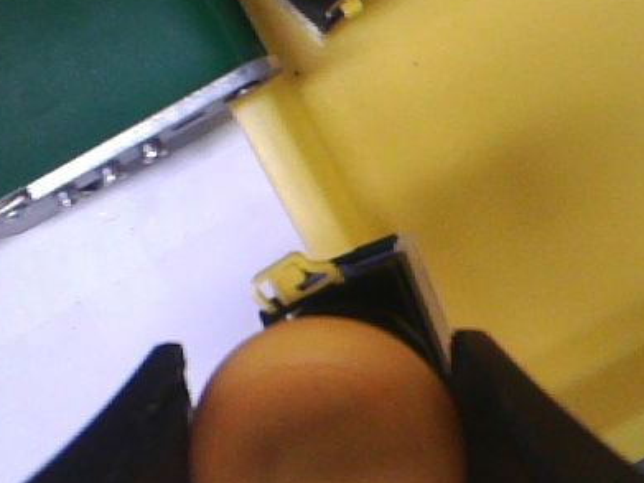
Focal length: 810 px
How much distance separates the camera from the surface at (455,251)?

About 0.304 m

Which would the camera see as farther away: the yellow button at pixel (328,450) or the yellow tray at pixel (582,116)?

The yellow tray

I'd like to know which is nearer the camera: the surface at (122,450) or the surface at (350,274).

The surface at (122,450)

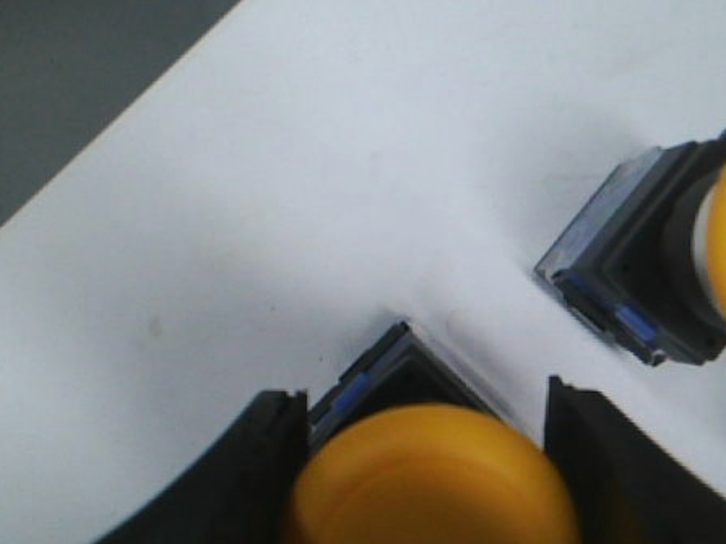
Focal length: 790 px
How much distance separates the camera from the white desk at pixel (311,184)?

About 0.176 m

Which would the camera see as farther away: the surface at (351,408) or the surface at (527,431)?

The surface at (527,431)

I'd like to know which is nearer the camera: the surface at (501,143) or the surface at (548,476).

The surface at (548,476)

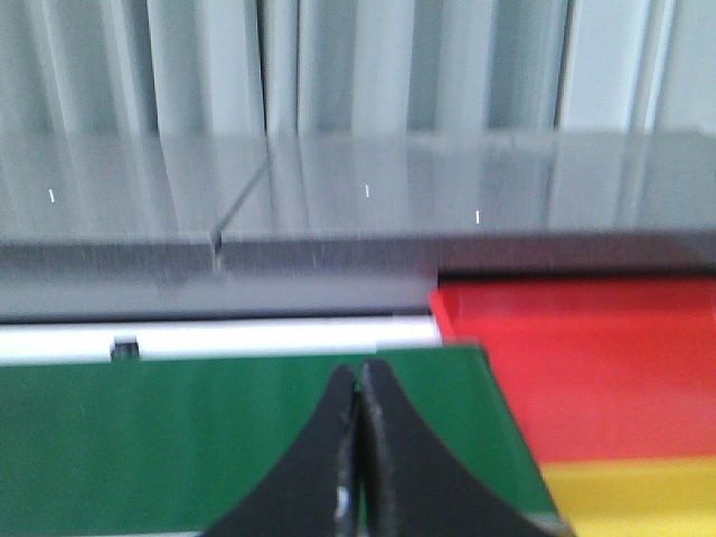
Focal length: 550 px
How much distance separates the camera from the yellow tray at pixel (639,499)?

About 0.334 m

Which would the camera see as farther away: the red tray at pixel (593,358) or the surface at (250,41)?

The surface at (250,41)

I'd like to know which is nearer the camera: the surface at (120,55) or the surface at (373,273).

The surface at (373,273)

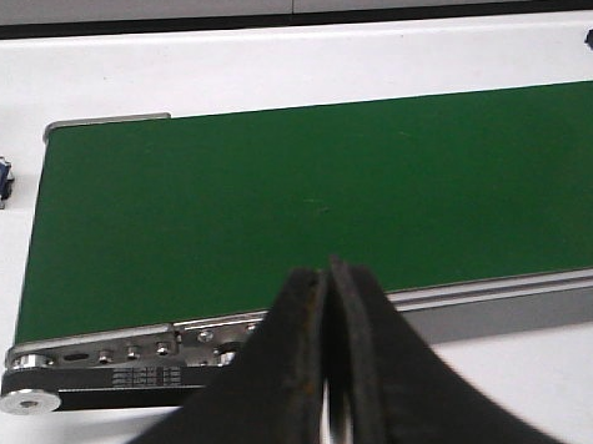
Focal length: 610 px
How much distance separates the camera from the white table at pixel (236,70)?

About 0.538 m

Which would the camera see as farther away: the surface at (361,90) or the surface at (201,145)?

The surface at (361,90)

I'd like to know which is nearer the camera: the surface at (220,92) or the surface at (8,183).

The surface at (8,183)

